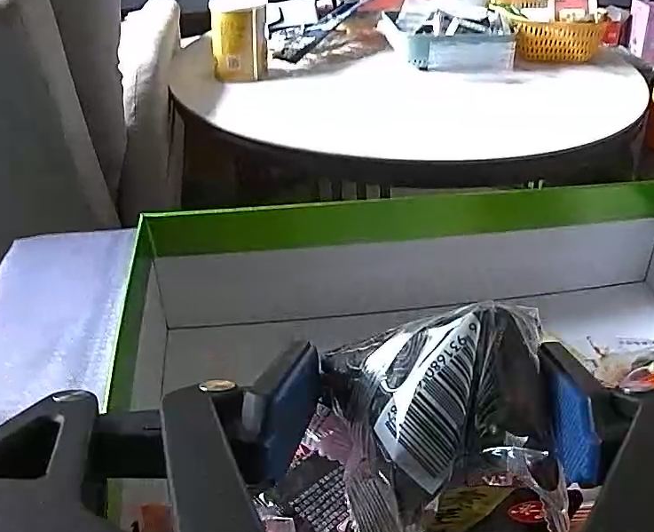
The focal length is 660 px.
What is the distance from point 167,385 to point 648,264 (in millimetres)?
267

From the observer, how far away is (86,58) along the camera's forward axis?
0.581m

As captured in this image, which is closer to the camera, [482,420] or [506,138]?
[482,420]

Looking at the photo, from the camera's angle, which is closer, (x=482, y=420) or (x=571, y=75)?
(x=482, y=420)

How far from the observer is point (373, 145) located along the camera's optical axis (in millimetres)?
748

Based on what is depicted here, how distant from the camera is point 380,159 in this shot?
28.32 inches

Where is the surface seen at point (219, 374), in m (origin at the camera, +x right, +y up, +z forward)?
(-0.052, -0.052, 0.314)

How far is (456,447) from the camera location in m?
0.128

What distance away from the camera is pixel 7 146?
0.517 metres

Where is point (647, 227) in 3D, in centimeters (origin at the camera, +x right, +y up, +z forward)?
(17.4, 1.9, 33.5)

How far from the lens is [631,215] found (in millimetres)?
329

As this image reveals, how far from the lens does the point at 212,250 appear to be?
0.313m

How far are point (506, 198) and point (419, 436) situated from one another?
21.0 cm

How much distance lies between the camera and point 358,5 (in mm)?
1062

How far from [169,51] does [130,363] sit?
0.765 metres

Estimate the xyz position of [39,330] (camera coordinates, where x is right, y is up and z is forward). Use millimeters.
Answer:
(-158, -38, 340)

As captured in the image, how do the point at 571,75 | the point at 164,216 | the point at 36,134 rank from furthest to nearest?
the point at 571,75, the point at 36,134, the point at 164,216

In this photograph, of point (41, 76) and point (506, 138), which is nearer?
point (41, 76)

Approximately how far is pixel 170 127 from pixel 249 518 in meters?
0.859

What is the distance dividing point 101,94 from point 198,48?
471 mm

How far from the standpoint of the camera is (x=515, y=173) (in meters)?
0.735

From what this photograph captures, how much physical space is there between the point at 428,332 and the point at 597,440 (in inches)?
1.84

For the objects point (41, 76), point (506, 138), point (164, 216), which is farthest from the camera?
point (506, 138)
